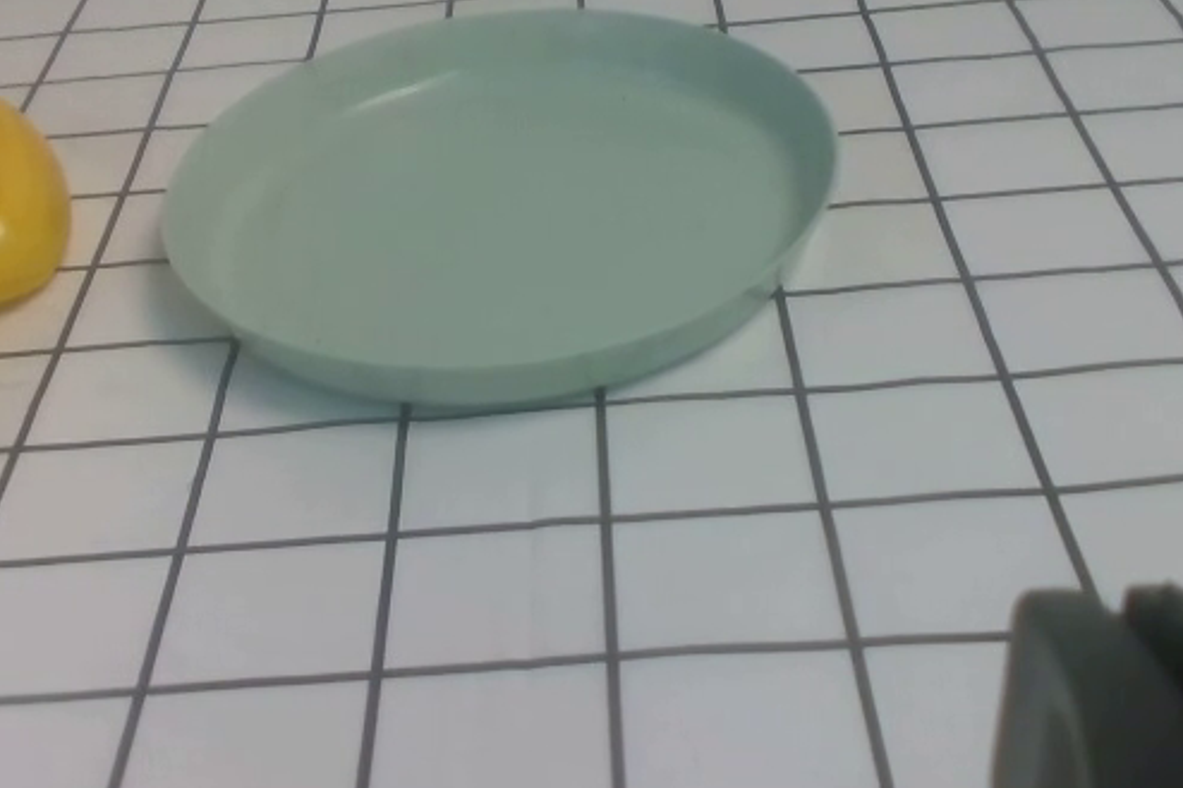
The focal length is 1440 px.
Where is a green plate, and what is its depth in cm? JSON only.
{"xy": [492, 209], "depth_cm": 41.4}
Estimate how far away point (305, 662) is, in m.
0.292
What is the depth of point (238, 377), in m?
0.366
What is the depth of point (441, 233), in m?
0.406
